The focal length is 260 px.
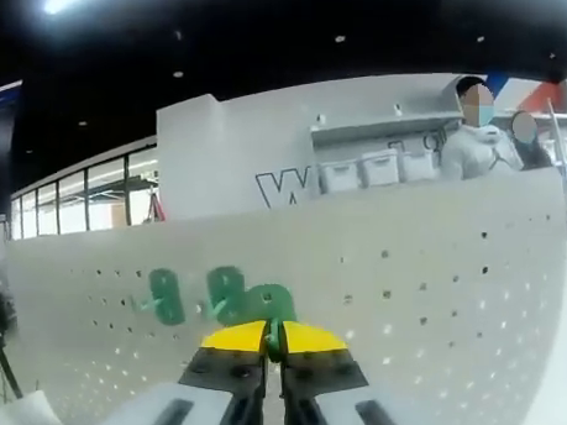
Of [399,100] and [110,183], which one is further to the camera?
[110,183]

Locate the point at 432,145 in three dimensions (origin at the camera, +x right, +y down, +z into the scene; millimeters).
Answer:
(1634, -708, 2442)

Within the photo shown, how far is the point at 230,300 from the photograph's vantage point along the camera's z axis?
0.167m

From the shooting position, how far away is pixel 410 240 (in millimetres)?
151

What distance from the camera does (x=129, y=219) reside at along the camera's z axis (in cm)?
349.4

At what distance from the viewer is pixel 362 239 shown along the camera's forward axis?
0.511 ft

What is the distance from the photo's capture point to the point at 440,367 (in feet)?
0.475

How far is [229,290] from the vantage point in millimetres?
168

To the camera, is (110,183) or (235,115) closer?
(235,115)

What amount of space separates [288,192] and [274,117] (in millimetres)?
828

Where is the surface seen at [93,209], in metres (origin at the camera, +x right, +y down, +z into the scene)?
(-3.279, -0.012, 3.649)

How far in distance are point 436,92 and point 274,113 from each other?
75.59 inches

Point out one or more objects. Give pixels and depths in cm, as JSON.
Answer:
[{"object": "pegboard", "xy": [452, 279], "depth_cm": 14.6}]

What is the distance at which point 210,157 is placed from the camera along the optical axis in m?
2.658

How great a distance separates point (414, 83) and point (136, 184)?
13.178 feet

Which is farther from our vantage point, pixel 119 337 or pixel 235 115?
pixel 235 115

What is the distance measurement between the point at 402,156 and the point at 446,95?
118.7 centimetres

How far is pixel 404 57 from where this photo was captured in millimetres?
2289
